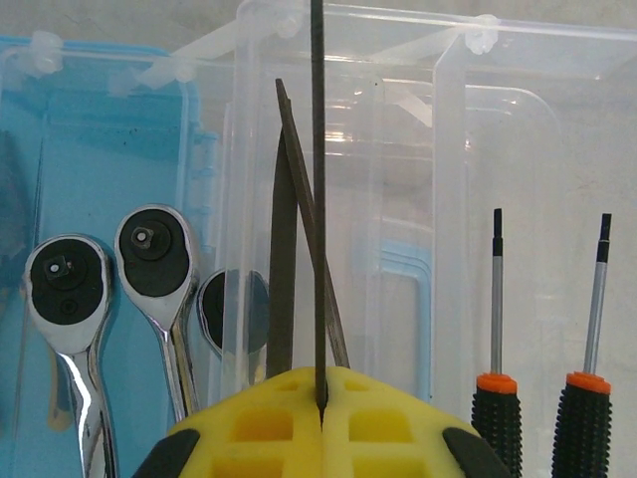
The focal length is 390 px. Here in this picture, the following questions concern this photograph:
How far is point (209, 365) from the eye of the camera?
13.6cm

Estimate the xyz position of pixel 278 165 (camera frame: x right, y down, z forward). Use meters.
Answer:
(-0.011, -0.022, 0.116)

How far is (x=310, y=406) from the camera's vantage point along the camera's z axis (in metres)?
0.07

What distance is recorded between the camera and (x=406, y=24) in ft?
0.36

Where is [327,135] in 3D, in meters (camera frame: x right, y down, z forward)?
(0.008, -0.063, 0.235)

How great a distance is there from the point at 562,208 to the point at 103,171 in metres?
0.28

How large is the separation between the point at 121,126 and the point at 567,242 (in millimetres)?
277

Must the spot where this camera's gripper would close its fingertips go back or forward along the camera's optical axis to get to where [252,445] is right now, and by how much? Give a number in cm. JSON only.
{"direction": "back", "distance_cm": 3.3}

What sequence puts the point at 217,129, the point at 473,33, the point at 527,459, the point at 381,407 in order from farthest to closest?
the point at 527,459
the point at 217,129
the point at 473,33
the point at 381,407

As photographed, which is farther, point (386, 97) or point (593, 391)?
point (386, 97)

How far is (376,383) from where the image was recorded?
0.261ft

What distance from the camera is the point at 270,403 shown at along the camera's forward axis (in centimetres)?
7.2

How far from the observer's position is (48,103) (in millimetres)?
211

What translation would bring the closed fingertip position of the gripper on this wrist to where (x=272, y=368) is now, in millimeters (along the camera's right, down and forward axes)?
(-13, 1, 17)

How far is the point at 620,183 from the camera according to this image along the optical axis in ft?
0.81

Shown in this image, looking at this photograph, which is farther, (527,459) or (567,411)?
(527,459)

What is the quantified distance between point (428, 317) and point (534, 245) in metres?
0.08

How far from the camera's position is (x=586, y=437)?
11.2 centimetres

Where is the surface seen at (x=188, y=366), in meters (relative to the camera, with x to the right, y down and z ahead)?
(-0.044, 0.044, 0.136)

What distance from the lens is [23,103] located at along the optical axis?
0.649ft

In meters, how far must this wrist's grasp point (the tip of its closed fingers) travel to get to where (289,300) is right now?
0.03

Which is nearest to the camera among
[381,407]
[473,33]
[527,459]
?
[381,407]

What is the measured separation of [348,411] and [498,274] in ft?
0.65

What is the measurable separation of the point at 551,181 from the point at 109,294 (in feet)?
0.83

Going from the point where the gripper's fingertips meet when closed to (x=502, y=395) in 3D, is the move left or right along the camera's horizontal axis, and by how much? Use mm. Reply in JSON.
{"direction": "right", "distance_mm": 53}

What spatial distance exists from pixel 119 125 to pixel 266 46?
14.6 cm

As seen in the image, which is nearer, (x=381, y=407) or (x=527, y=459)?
(x=381, y=407)
